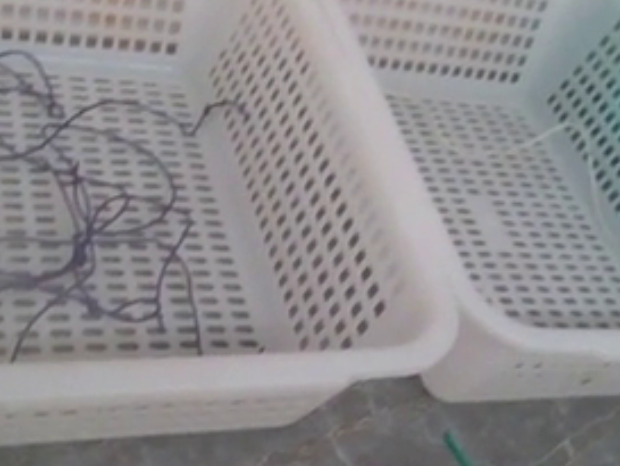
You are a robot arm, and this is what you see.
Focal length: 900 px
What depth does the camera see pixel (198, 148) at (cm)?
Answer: 55.3
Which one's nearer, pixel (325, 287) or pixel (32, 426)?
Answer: pixel (32, 426)
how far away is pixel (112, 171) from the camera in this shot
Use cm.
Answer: 51.6
